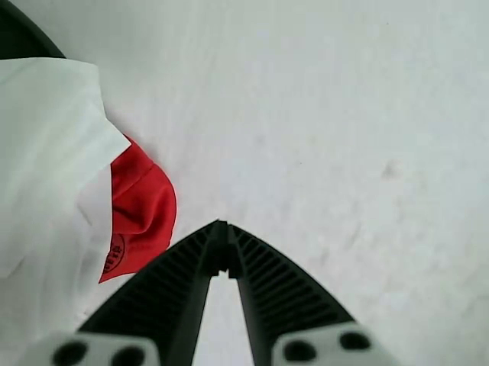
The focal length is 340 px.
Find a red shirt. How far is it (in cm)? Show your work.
Location: (141, 213)
Opposite edges: (111, 209), (175, 215)
Size in pixels = √((175 − 111)² + (215 − 209)²) = 64 px
Real size ≈ 3.6 cm
Depth = focal length × real size ÷ size in pixels = 340 × 3.6 ÷ 64 = 19.1 cm
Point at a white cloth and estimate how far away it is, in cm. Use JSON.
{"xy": [45, 152], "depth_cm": 16.3}
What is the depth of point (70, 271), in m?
0.185
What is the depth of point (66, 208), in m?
0.171
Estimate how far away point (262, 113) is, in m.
0.201
